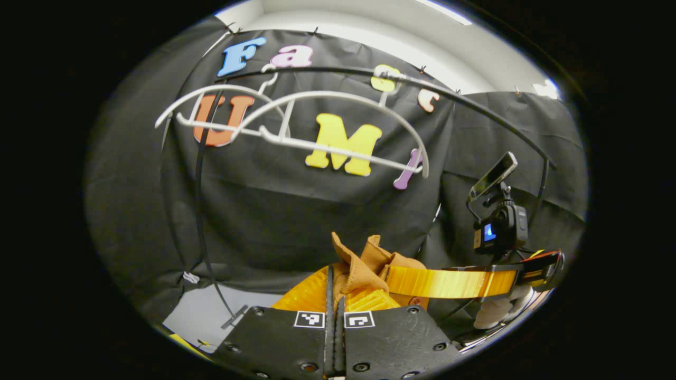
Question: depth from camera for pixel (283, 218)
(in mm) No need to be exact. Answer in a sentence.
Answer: In this image, the depth of pixel (283, 218) is roughly 792 millimeters.

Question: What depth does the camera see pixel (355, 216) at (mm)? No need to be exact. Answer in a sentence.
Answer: The estimated depth of pixel (355, 216) from the camera is 902 millimeters.

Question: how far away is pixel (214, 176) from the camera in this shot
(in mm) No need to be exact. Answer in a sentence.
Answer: Measured from the camera, pixel (214, 176) is 635 millimeters away.

